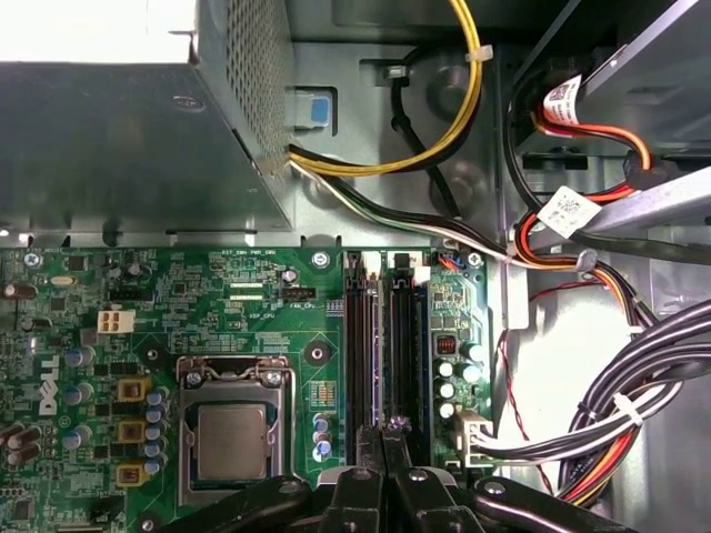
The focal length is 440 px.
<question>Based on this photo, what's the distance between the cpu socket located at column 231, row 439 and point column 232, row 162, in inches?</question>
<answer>5.2 inches</answer>
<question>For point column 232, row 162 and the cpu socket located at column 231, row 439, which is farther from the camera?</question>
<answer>The cpu socket located at column 231, row 439</answer>
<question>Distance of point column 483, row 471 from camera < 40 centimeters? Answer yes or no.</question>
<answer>Yes</answer>
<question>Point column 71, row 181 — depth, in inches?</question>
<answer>5.1 inches</answer>
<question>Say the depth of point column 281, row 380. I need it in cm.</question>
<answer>20.0 centimeters</answer>
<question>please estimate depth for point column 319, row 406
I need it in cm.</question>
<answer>20.2 centimeters</answer>
